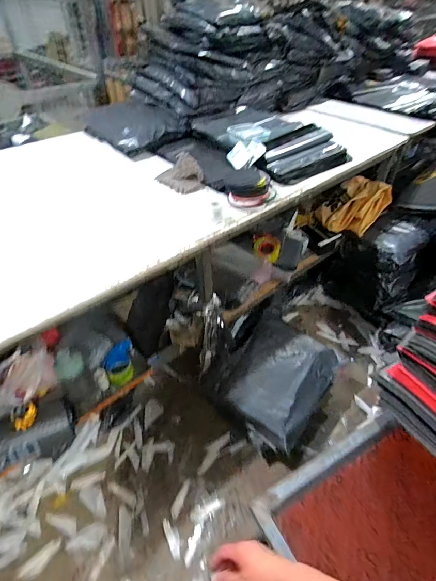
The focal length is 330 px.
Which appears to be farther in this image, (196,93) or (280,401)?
(196,93)

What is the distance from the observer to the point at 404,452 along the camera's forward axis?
1043 mm

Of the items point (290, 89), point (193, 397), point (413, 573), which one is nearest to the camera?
point (413, 573)

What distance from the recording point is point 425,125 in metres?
1.56

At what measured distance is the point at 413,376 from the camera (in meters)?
1.09

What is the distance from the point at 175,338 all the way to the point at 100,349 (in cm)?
26.6

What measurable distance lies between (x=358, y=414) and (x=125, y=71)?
2.55m

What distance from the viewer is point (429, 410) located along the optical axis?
1.04 m

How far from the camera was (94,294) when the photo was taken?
85.7 centimetres

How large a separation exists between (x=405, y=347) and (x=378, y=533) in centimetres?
53.8

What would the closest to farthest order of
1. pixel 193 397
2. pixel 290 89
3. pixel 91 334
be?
1. pixel 91 334
2. pixel 193 397
3. pixel 290 89

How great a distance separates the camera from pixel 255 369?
129.7cm

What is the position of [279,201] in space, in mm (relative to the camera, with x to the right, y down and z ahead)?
(213, -308, 1139)

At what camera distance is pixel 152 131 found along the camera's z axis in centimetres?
140.7

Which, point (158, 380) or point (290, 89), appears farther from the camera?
point (290, 89)

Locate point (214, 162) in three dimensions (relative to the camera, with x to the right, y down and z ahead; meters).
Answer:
(-0.013, -0.504, 1.298)

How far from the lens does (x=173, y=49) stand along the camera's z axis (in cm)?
145.3

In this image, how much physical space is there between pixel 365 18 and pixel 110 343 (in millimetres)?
2435

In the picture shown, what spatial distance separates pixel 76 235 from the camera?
3.597 feet

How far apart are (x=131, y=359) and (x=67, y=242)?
1.491 feet

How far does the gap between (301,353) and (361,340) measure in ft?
1.71

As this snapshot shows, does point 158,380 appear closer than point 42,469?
No

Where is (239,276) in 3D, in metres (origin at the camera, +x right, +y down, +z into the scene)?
(0.080, -0.051, 1.237)
